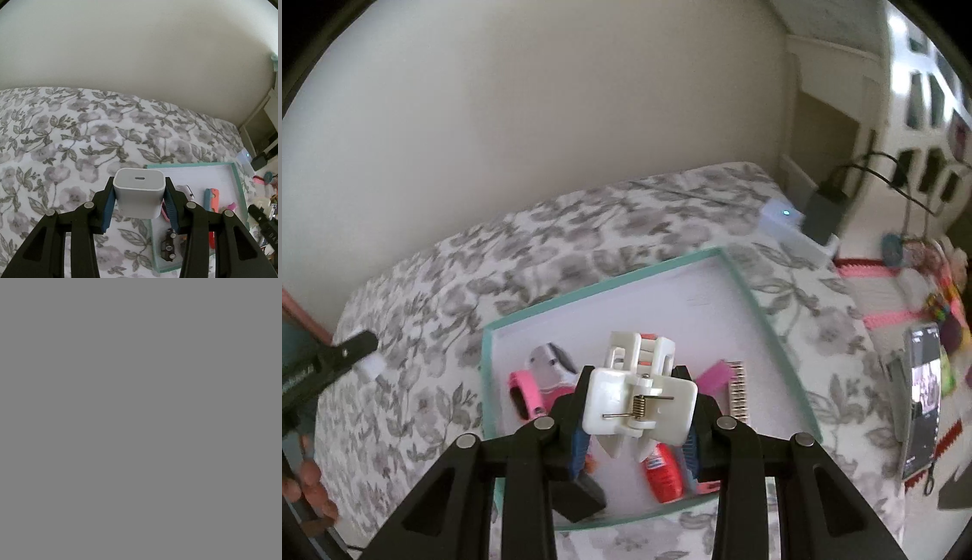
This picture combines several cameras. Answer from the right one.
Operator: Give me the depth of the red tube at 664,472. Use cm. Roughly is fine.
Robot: About 18 cm
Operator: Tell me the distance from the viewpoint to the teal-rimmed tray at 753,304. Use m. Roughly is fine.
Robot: About 0.25 m
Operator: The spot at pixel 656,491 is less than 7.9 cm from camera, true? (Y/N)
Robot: N
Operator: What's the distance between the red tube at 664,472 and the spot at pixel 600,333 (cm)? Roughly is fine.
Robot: About 16 cm
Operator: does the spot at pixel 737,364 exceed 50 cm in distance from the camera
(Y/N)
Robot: N
